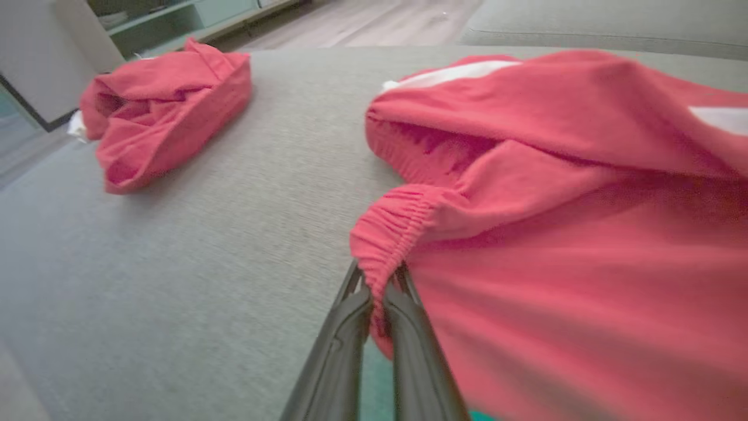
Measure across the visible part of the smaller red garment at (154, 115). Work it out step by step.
Actual size: about 14.0 cm
Opposite edges: (100, 140), (249, 73)
Size in the image = sqrt((249 - 100)^2 + (140 - 73)^2) = 163 px
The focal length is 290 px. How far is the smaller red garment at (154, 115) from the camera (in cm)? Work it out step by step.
Distance from the camera = focal length * actual size / size in the image = 290 * 14.0 / 163 = 24.9 cm
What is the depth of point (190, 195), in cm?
20.0
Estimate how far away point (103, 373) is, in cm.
14.2
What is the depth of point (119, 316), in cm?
15.7
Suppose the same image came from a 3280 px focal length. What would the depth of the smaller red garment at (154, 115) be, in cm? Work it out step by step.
Distance from the camera = focal length * actual size / size in the image = 3280 * 14.0 / 163 = 281.7 cm
